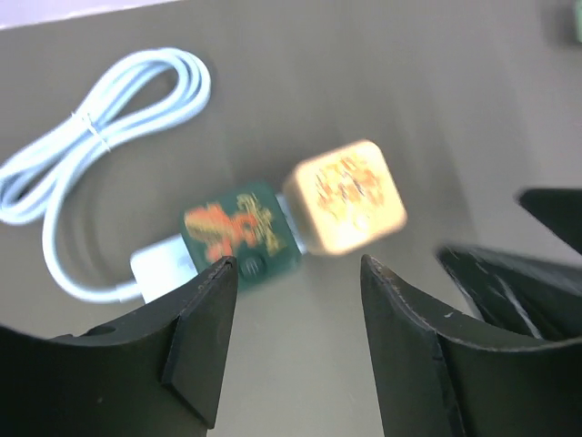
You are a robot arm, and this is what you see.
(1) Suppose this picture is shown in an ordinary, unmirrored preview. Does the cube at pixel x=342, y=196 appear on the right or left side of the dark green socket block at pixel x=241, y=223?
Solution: Right
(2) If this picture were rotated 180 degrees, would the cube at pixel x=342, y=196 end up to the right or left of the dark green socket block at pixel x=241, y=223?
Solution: Left
